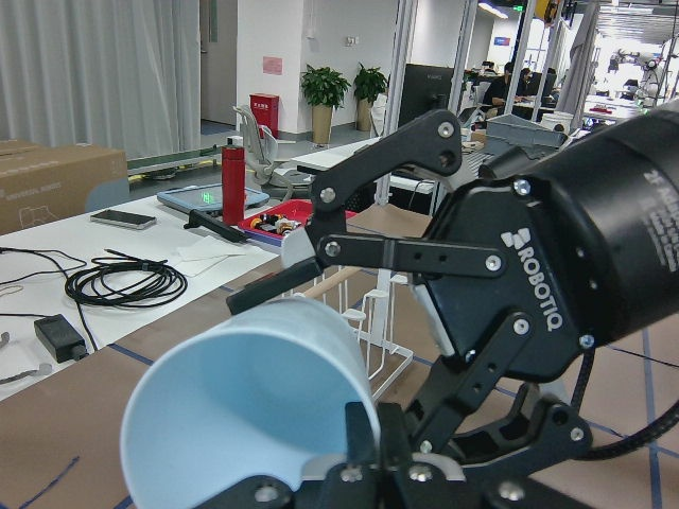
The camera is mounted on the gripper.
Could you figure out which of the surface at (490, 216) and the surface at (25, 453) is farther away?
A. the surface at (25, 453)
B. the surface at (490, 216)
Answer:
A
Q: distance between the surface at (275, 458) and the surface at (25, 453)?
A. 473 millimetres
B. 111 millimetres
C. 229 millimetres
Answer:
A
Estimate the distance between the camera and the surface at (222, 409).
A. 23 millimetres
B. 47 millimetres
C. 96 millimetres
D. 195 millimetres
Answer:
D
Relative to the camera, is the surface at (275, 458) farther off than the surface at (647, 393)?
A. No
B. Yes
Answer:
A
